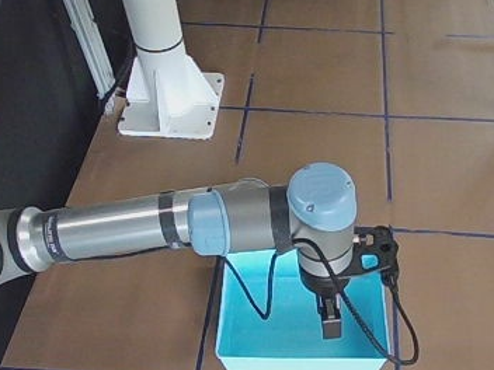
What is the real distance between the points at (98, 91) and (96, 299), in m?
0.63
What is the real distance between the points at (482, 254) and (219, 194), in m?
0.80
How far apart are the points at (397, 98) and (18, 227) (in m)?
1.12
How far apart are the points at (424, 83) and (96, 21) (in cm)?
92.7
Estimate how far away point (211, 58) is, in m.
1.62
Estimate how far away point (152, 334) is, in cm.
108.5
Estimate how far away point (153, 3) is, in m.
1.18
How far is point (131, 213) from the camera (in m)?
0.71
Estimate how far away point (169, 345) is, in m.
1.07
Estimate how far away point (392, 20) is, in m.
1.74
